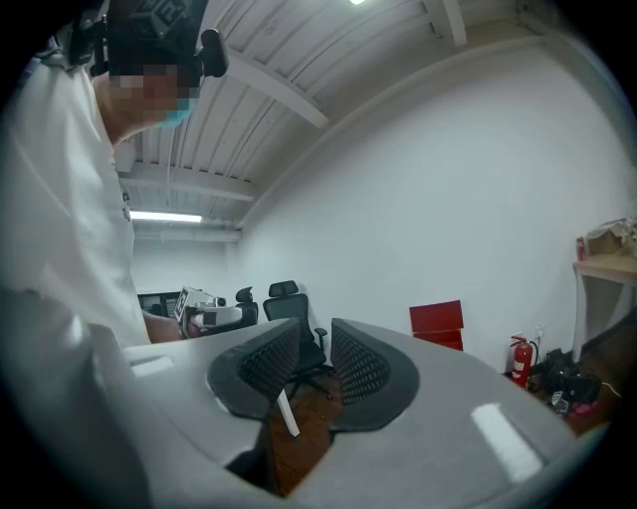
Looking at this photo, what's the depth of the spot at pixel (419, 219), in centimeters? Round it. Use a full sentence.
The z-distance from the camera to the spot at pixel (419, 219) is 73 cm.

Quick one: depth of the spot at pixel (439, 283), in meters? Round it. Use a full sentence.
The distance between the lens and the spot at pixel (439, 283) is 0.67 m.

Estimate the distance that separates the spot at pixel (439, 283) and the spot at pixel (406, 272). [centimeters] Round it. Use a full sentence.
The spot at pixel (439, 283) and the spot at pixel (406, 272) are 19 cm apart.

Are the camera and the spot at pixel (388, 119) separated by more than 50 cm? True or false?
True

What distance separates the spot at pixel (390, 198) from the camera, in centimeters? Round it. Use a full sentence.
Relative to the camera, the spot at pixel (390, 198) sits at a depth of 83 cm.

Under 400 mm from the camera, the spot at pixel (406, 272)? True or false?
False

